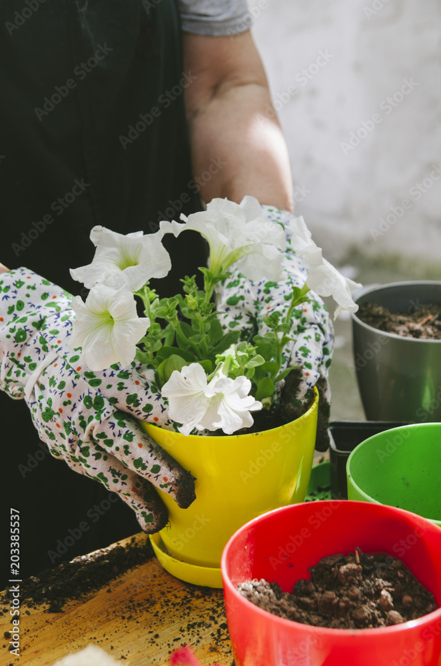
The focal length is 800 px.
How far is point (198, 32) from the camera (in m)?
0.902
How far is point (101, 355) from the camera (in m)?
0.530
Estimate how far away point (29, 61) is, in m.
0.768
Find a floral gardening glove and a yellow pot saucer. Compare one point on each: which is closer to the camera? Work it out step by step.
Floral gardening glove: pixel (302, 330), depth ≈ 65.7 cm
Yellow pot saucer: pixel (185, 567), depth ≈ 59.3 cm
Depths: 59.3 < 65.7
Closer to the camera: yellow pot saucer
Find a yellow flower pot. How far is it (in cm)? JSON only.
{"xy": [230, 489], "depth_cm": 56.4}
